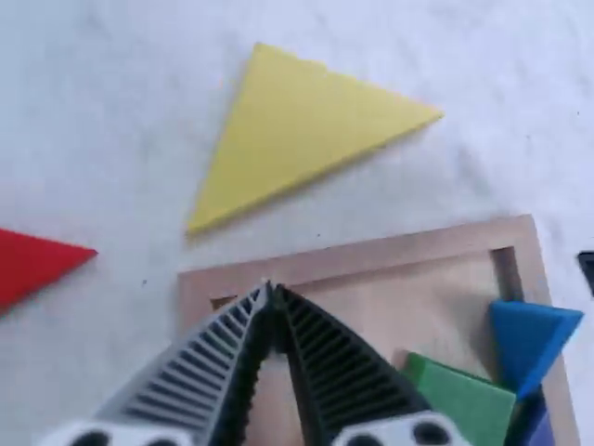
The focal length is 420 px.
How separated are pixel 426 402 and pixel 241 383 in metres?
0.039

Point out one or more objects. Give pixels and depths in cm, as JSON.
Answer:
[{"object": "yellow triangle", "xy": [297, 130], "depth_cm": 13.8}, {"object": "green square", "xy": [459, 395], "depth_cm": 13.3}, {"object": "red triangle", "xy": [32, 261], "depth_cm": 12.9}]

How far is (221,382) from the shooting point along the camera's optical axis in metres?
0.087

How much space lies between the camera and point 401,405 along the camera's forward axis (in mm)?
79

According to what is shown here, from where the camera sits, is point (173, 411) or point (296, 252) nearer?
point (173, 411)

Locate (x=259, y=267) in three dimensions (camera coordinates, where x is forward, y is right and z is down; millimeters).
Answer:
(134, -12, 14)

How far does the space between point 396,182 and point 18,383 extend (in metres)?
0.139

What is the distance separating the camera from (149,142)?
0.141m

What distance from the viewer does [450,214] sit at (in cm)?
15.0

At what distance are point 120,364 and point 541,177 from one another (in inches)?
6.29

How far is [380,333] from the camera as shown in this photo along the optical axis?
5.57 inches

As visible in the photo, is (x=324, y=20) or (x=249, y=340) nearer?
(x=249, y=340)

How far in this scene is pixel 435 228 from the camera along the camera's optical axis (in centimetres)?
14.9

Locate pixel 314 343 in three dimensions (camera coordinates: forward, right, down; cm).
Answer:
(9.5, 0.4, 2.7)

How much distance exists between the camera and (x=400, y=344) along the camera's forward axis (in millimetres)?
142

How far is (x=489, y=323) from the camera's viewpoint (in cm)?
14.5

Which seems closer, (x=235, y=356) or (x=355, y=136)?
(x=235, y=356)

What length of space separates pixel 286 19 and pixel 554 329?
13.2 cm
